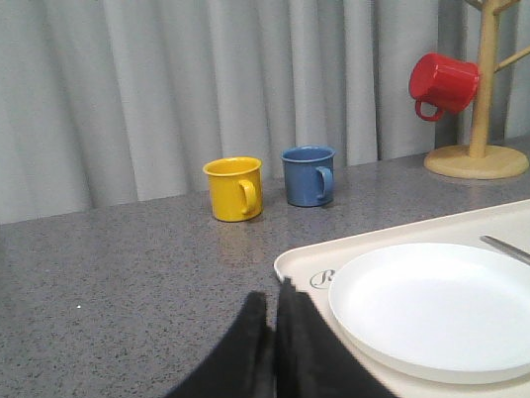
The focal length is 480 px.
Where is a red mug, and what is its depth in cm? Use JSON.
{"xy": [443, 81], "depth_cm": 66.9}
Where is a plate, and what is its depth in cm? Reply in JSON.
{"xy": [441, 312], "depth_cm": 40.4}
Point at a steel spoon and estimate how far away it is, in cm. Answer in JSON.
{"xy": [489, 240], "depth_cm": 52.2}
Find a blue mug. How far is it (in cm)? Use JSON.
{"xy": [309, 182], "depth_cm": 64.6}
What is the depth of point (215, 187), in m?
0.626
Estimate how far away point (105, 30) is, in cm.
66.3
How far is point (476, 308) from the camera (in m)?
0.404
